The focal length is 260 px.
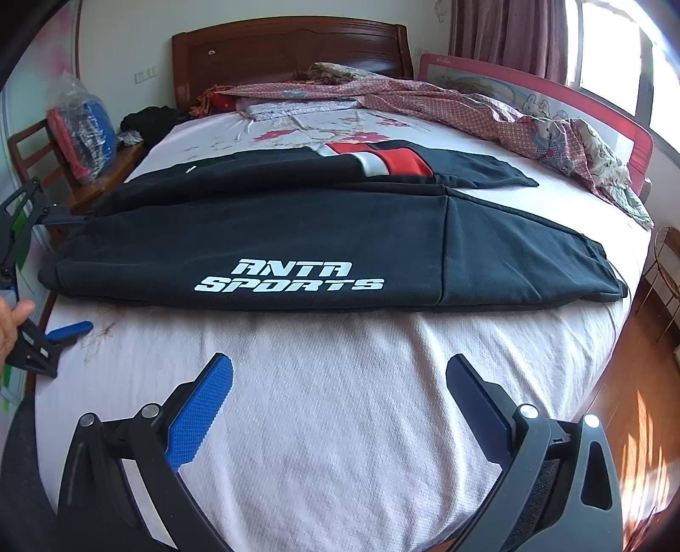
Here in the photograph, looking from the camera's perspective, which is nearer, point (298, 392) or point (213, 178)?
point (298, 392)

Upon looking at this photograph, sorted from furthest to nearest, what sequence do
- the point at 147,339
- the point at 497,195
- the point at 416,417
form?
the point at 497,195, the point at 147,339, the point at 416,417

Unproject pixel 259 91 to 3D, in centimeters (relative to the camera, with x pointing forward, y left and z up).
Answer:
(100.8, 40.5, 96.9)

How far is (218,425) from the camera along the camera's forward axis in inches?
5.38

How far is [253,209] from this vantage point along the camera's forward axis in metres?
0.29

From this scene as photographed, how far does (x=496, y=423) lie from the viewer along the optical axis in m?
0.06

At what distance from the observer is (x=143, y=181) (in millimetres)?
341

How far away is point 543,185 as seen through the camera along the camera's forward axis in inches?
17.19

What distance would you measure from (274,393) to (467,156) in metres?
0.58

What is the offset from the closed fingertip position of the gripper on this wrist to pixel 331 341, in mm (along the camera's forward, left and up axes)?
(55, 7, -4)

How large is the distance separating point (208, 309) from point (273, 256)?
7.3 cm

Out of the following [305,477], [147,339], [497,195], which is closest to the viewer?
[305,477]

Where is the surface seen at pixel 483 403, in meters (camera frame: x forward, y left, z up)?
(0.073, -0.048, -0.040)

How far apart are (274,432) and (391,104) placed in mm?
1127

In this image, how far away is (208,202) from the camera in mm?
302

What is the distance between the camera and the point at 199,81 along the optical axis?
113.6 cm

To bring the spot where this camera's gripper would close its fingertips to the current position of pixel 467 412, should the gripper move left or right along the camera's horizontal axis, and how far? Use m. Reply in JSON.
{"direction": "right", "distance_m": 0.047}

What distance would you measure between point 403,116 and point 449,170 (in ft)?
1.95

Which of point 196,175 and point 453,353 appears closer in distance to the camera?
point 453,353

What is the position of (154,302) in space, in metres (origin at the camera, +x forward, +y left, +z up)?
(0.188, 0.161, -0.016)

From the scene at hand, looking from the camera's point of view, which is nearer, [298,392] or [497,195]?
[298,392]

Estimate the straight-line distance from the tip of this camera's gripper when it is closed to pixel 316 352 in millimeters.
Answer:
53

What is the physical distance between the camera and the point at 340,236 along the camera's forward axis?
0.25 meters

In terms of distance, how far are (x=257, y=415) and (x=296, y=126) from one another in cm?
73.7

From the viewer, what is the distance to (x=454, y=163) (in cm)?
43.2

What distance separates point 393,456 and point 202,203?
1.130ft

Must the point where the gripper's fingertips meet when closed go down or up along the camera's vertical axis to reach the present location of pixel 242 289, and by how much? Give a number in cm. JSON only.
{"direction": "up", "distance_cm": 3.3}
